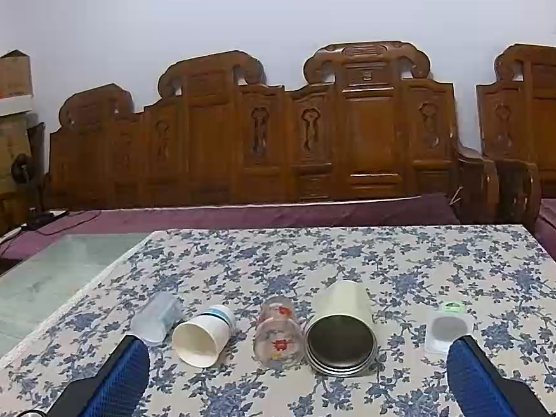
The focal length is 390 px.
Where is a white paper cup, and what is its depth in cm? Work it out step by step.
Location: (202, 336)
Opposite edges: (189, 318), (222, 351)
Size in the image = √((222 - 189)² + (351 - 318)²) = 47 px
Actual size ≈ 6.2 cm
Depth = focal length · actual size / size in the image = 390 · 6.2 / 47 = 51.4 cm
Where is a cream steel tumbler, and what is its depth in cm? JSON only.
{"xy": [341, 327], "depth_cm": 49.5}
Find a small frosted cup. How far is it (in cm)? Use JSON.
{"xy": [447, 328], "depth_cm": 47.8}
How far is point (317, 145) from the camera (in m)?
1.586
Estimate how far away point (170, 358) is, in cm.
53.2
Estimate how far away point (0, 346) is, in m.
0.558
